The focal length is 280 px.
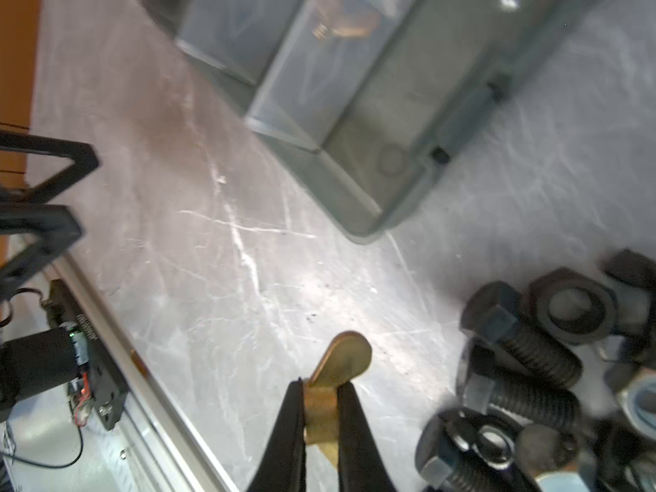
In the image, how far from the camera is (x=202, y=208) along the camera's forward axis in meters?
0.219

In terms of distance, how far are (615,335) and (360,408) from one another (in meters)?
0.099

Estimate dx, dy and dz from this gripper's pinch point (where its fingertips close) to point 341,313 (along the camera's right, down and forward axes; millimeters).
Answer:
(11, -10, 71)

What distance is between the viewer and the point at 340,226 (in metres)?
0.107

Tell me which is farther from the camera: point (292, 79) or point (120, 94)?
point (120, 94)

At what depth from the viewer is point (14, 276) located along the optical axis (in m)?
0.113

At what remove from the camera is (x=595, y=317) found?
4.09 inches

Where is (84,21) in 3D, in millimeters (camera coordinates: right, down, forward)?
(-267, -230, 289)

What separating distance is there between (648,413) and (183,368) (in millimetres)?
288

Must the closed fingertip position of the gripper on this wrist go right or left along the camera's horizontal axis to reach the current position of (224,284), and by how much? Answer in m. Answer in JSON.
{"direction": "left", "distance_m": 0.077}

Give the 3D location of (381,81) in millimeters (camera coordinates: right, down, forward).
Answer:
(28, -80, 142)

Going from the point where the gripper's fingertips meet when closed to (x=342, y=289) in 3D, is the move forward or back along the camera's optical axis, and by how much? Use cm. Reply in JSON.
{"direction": "forward", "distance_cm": 6.9}

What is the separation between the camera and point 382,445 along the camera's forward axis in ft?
0.528

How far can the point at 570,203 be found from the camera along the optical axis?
0.368 feet

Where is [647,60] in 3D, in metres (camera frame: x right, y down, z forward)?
(0.113, -0.061, 0.099)

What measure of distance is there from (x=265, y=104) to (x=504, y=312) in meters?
0.119

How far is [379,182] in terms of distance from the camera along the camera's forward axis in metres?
0.147

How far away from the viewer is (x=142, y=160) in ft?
0.838

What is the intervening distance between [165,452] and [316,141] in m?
0.319

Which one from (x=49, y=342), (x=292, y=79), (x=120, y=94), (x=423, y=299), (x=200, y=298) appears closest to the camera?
(x=292, y=79)

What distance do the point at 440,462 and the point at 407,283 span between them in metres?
0.074

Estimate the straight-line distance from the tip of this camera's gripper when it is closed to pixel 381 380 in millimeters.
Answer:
74

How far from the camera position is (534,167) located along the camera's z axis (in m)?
0.116

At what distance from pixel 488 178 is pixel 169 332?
0.276 meters

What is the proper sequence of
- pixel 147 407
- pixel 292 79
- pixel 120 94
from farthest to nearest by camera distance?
pixel 147 407, pixel 120 94, pixel 292 79

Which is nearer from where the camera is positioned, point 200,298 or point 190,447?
point 200,298

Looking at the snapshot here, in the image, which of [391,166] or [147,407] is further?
[147,407]
